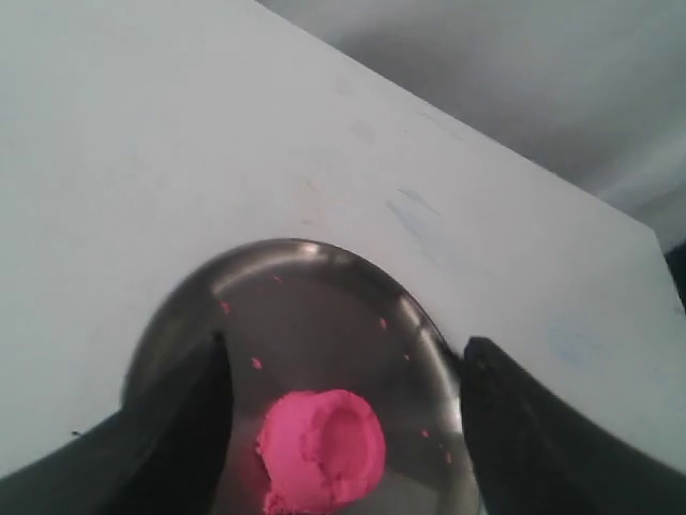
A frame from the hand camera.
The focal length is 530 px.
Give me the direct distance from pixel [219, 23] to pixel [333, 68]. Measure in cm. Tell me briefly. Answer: Best guess: 13.6 cm.
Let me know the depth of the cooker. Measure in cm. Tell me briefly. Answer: There isn't a cooker in this view.
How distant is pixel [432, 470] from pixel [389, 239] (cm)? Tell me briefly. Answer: Somewhere around 20.0 cm.
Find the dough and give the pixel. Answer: [323, 449]
